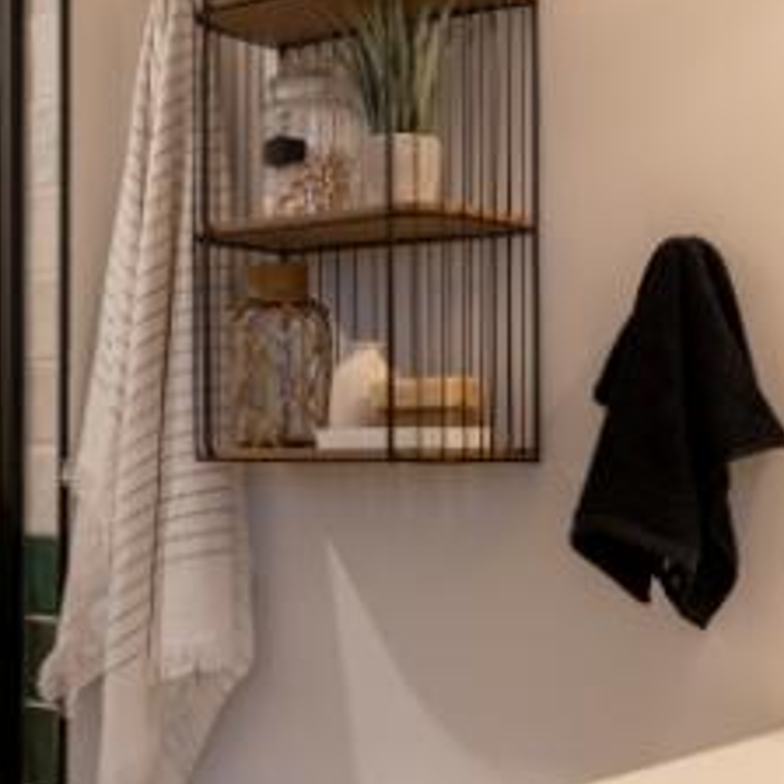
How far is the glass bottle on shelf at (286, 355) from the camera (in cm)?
187.8
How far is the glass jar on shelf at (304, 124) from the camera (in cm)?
181.0
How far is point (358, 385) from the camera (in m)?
1.734
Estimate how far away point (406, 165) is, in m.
1.686
